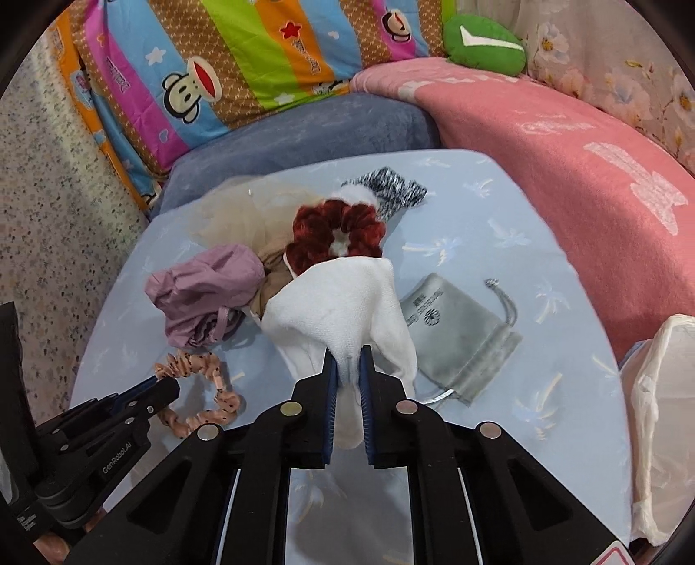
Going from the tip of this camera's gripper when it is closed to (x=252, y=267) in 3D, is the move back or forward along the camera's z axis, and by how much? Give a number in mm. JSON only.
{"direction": "forward", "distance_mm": 60}

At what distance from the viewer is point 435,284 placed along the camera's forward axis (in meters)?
0.212

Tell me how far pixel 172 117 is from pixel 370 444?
0.940m

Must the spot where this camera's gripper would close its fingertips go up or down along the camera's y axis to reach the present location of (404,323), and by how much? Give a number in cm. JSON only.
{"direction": "up", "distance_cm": 1.9}

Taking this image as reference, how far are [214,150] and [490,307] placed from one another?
0.779m

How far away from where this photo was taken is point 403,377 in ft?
0.463

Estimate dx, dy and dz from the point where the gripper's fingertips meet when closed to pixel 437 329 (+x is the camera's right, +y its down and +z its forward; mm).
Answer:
(64, -9, 64)

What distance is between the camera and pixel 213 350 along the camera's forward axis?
0.737 ft

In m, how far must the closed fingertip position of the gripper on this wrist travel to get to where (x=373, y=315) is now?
0.028

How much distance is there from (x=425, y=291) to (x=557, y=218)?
1.042ft

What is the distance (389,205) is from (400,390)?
0.712ft

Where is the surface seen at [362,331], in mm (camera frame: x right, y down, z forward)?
(6, 18, 122)

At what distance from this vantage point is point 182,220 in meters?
0.404

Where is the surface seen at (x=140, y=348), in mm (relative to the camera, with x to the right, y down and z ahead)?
(-249, 67, 245)

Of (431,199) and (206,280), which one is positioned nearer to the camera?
(206,280)

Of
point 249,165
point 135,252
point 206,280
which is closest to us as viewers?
point 206,280

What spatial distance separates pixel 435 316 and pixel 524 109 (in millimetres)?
518

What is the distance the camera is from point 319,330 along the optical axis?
115 mm

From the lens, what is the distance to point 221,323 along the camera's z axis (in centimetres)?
18.9

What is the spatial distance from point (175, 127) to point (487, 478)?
975 mm

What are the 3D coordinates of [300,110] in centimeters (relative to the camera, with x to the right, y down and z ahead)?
(-16.2, -59.9, 72.9)

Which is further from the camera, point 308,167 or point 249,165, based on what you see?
point 249,165

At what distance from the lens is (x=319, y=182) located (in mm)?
360

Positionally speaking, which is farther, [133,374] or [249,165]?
[249,165]

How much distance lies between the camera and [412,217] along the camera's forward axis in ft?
0.919

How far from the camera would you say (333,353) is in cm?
11.1

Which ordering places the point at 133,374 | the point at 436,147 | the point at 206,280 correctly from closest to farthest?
the point at 206,280, the point at 133,374, the point at 436,147
